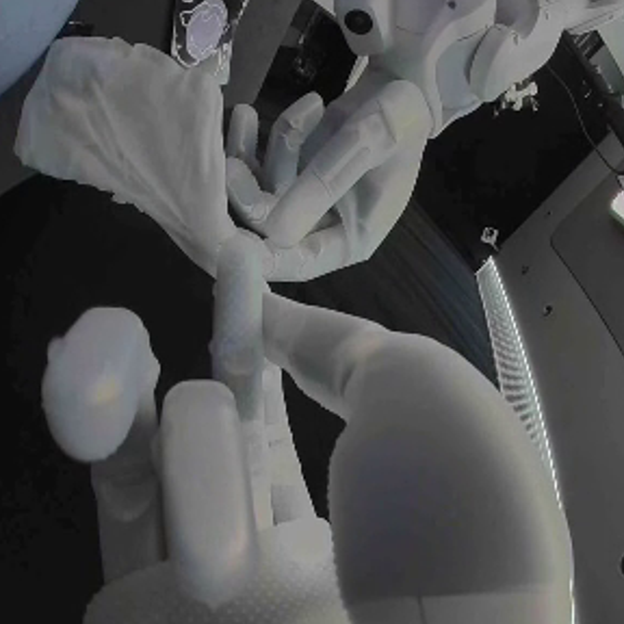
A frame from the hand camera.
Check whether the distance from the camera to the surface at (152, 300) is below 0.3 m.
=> no
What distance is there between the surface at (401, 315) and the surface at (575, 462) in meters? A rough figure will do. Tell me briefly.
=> ~1.0 m
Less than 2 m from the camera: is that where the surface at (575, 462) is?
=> yes
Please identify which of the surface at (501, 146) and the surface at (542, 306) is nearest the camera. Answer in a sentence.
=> The surface at (542, 306) is in front.
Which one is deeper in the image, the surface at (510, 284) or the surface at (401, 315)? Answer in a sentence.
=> That would be the surface at (510, 284).
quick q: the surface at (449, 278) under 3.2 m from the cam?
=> yes
